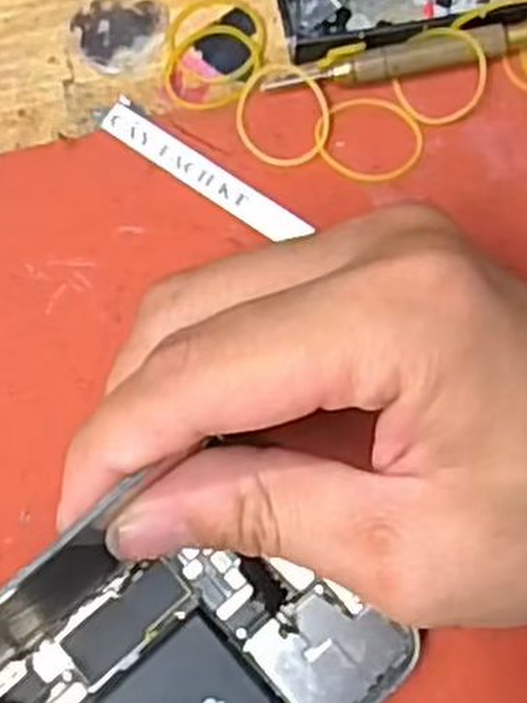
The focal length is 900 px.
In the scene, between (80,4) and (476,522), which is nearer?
(476,522)

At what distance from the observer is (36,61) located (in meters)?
0.27

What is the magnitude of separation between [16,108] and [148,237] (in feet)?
0.19

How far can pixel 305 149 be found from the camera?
9.98 inches

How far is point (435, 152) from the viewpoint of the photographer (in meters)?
0.25

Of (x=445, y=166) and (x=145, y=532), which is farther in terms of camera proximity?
(x=445, y=166)

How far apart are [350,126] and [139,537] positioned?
0.13m

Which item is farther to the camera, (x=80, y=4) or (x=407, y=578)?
(x=80, y=4)

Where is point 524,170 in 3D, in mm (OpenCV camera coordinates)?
(74, -51, 250)

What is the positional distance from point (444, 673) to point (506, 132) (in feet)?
0.49

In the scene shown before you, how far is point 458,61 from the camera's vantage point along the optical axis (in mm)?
245

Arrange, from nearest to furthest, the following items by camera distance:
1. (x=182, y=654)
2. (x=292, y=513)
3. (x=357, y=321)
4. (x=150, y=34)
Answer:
(x=357, y=321)
(x=292, y=513)
(x=182, y=654)
(x=150, y=34)

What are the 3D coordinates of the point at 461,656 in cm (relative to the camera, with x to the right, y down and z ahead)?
(5.2, 8.1, 23.8)

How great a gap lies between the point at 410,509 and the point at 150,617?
0.320 ft

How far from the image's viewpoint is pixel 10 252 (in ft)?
0.84

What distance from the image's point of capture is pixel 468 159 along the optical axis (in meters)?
0.25

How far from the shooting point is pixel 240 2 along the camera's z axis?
26.4 cm

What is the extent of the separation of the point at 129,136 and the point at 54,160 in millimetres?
23

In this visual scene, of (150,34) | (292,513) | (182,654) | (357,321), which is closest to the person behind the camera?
(357,321)

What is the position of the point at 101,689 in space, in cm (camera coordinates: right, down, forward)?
(-4.1, 8.6, 23.8)

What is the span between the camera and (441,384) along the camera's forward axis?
0.16 metres

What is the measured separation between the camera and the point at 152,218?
256 mm

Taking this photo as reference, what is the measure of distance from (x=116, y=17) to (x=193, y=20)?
0.074ft
